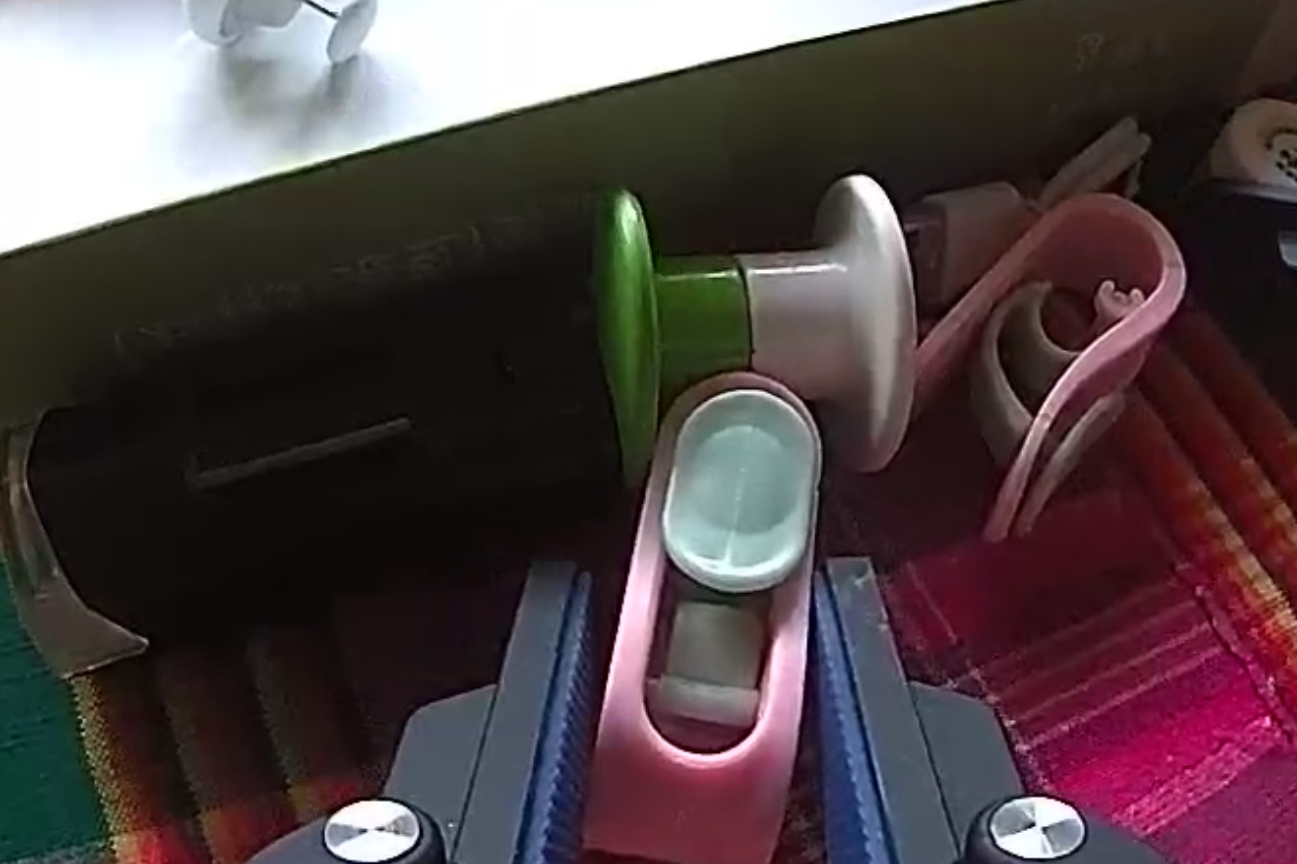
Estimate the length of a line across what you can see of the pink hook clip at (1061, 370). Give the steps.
Real size ≈ 2.4 cm
Endpoints: (965, 295), (1117, 414)
Apparent size = √((1117 - 965)² + (414 - 295)²) = 193 px
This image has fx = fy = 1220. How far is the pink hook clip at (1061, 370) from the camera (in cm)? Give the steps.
Distance = focal length · real size / apparent size = 1220 · 2.4 / 193 = 15.2 cm
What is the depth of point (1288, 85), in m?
0.207
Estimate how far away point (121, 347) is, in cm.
12.1
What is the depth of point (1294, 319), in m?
0.170
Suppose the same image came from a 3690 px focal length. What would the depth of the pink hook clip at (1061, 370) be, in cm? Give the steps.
Distance = focal length · real size / apparent size = 3690 · 2.4 / 193 = 45.9 cm
